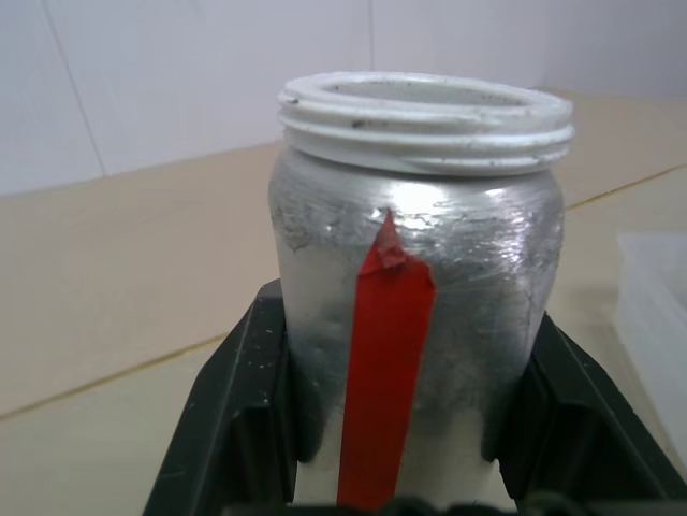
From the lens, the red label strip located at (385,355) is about 5.6 centimeters away.
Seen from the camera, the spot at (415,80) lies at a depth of 8.2 centimeters.
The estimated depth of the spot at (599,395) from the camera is 6.1 centimeters.
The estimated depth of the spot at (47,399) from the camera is 19.2 centimeters.
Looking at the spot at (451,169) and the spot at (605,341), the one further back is the spot at (605,341).
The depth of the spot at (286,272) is 6.4 centimeters.
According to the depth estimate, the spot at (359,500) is 6.8 centimeters from the camera.
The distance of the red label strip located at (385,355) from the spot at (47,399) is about 20.3 centimeters.
